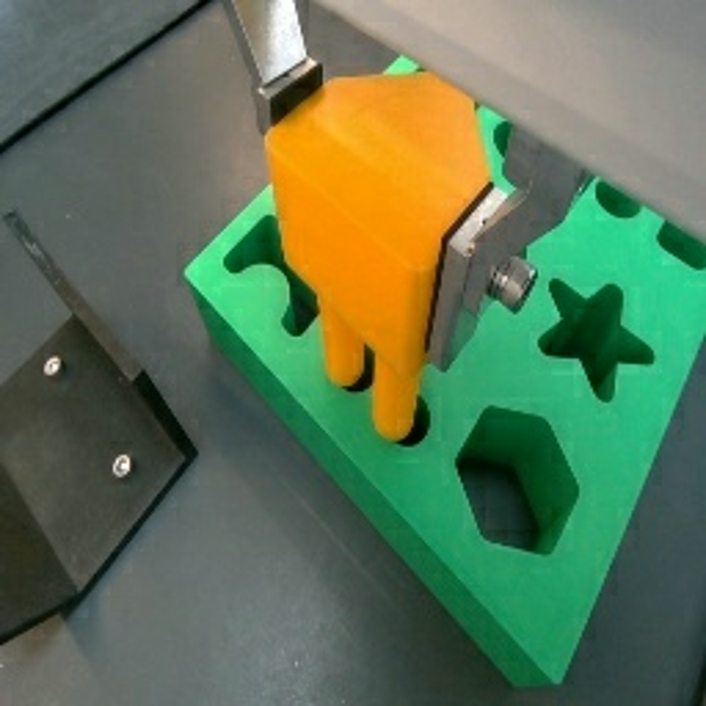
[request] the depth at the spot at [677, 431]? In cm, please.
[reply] The spot at [677, 431] lies at roughly 24.7 centimeters from the camera.
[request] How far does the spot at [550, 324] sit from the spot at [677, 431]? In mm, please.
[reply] The spot at [677, 431] and the spot at [550, 324] sit about 103 millimeters from each other.
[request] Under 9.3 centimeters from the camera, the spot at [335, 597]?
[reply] no
